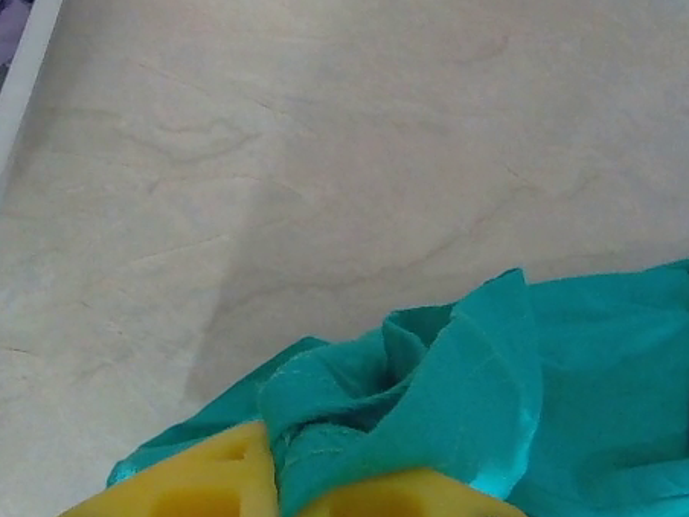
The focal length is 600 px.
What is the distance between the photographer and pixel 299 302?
14.62 inches

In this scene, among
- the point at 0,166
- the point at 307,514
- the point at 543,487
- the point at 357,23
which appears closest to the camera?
the point at 307,514

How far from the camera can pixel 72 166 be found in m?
0.371

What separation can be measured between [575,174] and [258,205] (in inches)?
9.51

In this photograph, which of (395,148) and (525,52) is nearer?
(395,148)

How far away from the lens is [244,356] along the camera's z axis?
0.350 metres

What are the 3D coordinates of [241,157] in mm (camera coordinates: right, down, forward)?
(-71, -69, 403)

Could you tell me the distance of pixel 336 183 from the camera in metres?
0.413

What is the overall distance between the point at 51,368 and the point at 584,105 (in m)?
0.438

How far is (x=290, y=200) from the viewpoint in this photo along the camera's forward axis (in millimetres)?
399

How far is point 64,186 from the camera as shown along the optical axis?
0.364m

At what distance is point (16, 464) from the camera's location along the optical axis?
297mm

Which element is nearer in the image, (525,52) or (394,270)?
(394,270)

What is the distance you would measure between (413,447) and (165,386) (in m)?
0.277

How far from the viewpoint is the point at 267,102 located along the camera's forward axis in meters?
0.427

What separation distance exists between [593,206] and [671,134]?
0.373 ft

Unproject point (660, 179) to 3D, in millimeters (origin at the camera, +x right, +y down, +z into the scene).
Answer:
(241, -61, 482)
